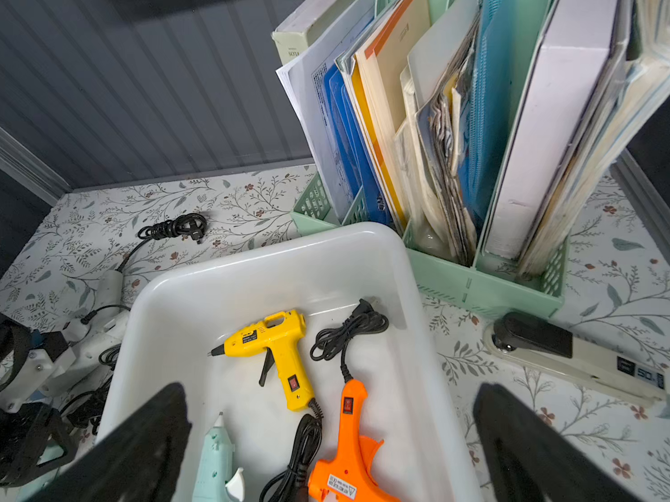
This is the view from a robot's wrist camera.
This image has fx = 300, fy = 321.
Operator: If I nudge the mint hot melt glue gun seen at (x=213, y=473) horizontally to increase its separation from the gripper, does it move right or left?
Robot: left
Operator: Measured horizontally, which side edge of the photo is a longer distance from the mint hot melt glue gun seen at (x=213, y=473): right or left?
Robot: right
Operator: If the right side of the image is trimmed away right up to the gripper, is the yellow glue gun seen at (x=273, y=336) removed?
Robot: no
